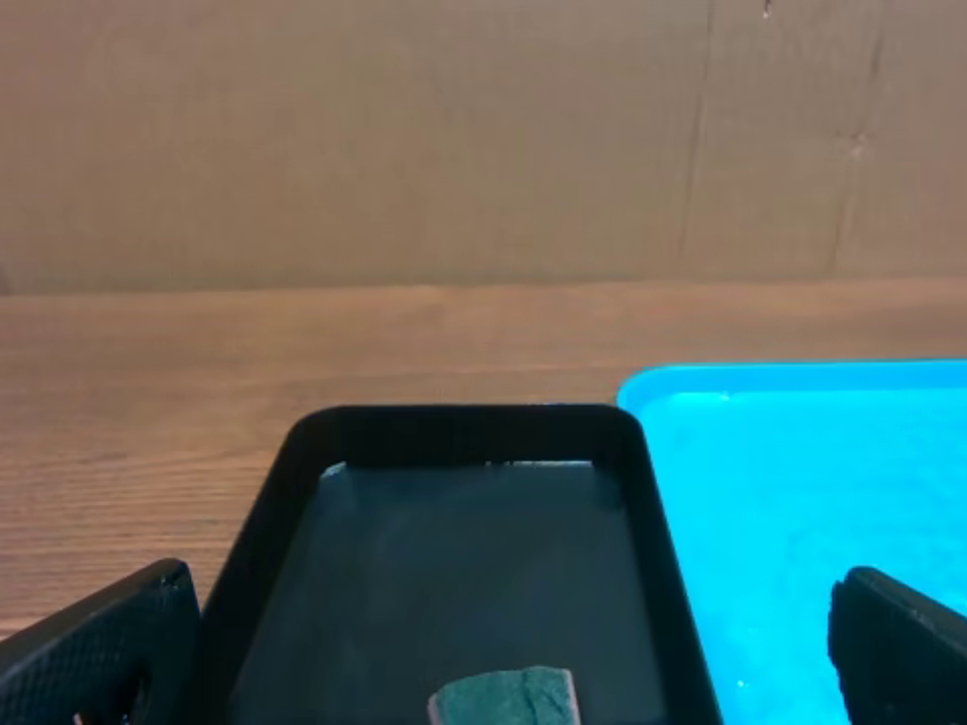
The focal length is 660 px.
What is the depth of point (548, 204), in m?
0.577
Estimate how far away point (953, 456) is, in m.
0.379
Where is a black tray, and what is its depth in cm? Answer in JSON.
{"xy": [454, 554], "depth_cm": 31.6}
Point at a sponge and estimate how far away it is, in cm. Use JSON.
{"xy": [520, 695], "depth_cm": 22.8}
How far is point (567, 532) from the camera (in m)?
0.326
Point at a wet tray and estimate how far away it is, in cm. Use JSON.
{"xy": [949, 472], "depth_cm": 36.6}
